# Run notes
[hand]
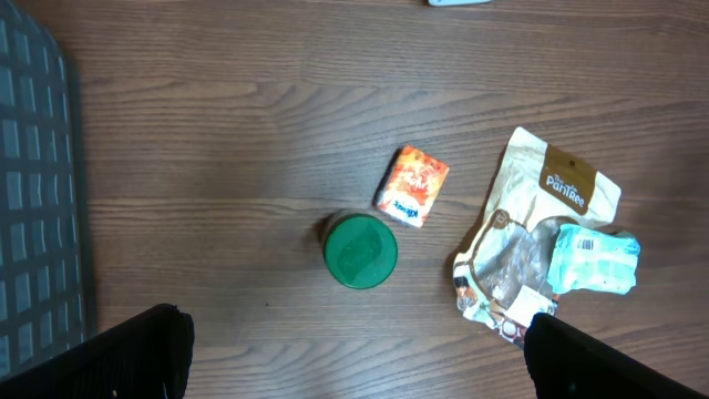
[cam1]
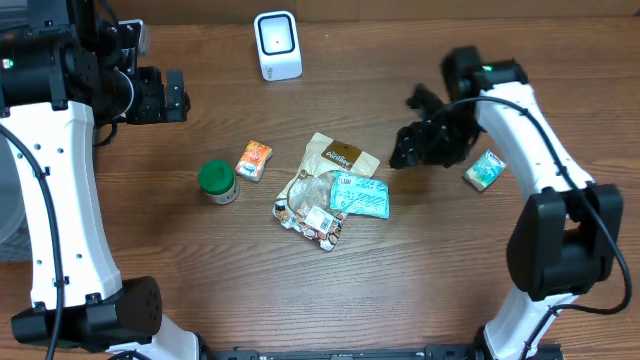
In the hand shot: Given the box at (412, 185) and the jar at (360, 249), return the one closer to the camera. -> The jar.
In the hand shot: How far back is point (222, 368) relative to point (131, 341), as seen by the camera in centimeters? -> Roughly 31.5 cm.
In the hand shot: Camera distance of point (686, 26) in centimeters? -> Roughly 44.1 cm.
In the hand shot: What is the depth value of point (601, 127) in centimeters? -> Roughly 43.3 cm.
